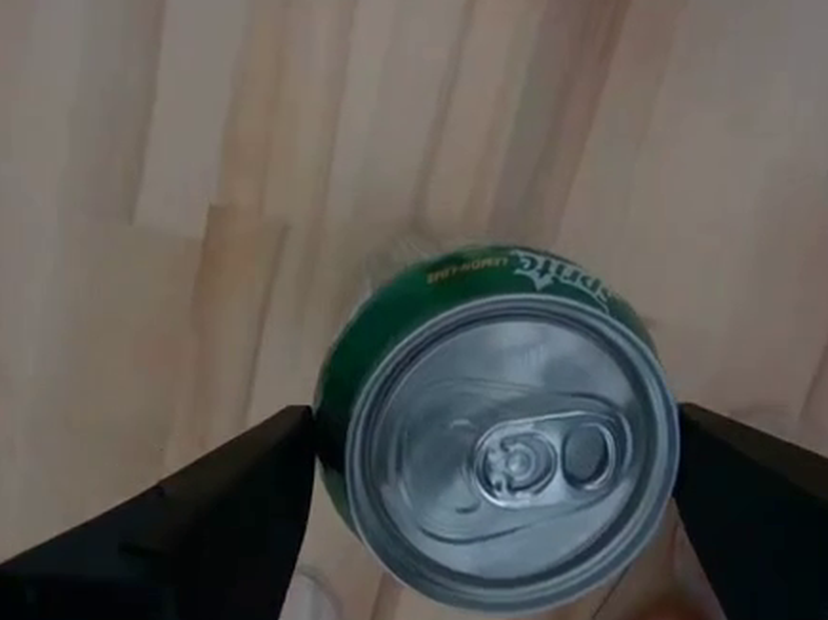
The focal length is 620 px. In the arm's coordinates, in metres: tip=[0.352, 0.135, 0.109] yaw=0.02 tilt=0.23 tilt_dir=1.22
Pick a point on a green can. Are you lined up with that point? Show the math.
Green can: pixel (509, 445)
Going straight down, the gripper lands at: (484, 434)
Offset right in the image: about 0.002 m
Offset up in the image: about 0.002 m
Image right, in the arm's axes = (cos(yaw), sin(yaw)) = (cos(0.02), sin(0.02)) = (1.000, 0.020)
Image up, in the arm's axes = (-sin(yaw), cos(yaw)) = (-0.020, 1.000)
Move = offset right * image right + offset up * image up = 0.002 * (1.000, 0.020) + 0.002 * (-0.020, 1.000) = (0.002, 0.002) m
Target = tip + move = (0.352, 0.135) + (0.002, 0.002) = (0.354, 0.137) m
Length of the move = sqrt(0.002^2 + 0.002^2) = 0.003 m
Lined up (within 0.02 m)? 0.003 < 0.02, so yes
